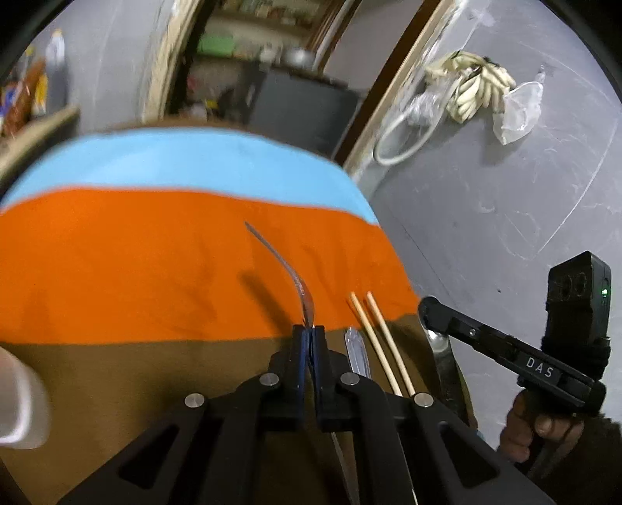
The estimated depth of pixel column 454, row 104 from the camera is 46.4 centimetres.
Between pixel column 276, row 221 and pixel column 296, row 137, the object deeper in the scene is pixel column 296, row 137.
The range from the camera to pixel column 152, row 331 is 11.6 centimetres.
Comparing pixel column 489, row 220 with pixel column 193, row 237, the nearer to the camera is pixel column 193, row 237.
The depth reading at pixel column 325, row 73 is 122.5 centimetres.
